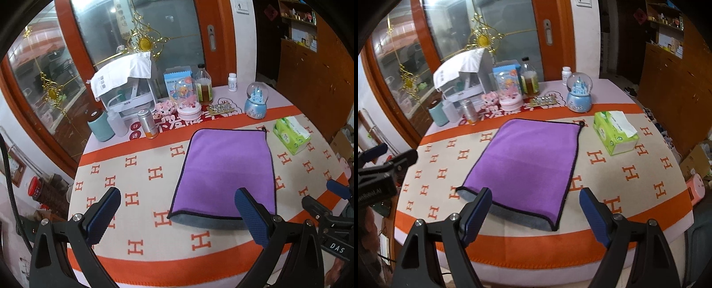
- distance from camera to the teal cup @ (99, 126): 536 millimeters.
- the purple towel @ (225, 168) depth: 389 millimeters.
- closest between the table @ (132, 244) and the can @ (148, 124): The table.
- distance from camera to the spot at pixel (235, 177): 365 millimeters.
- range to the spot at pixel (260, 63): 2287 millimeters.
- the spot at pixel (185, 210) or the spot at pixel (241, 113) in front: The spot at pixel (185, 210).
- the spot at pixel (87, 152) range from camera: 582 millimeters.
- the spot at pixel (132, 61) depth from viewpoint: 463 millimeters.
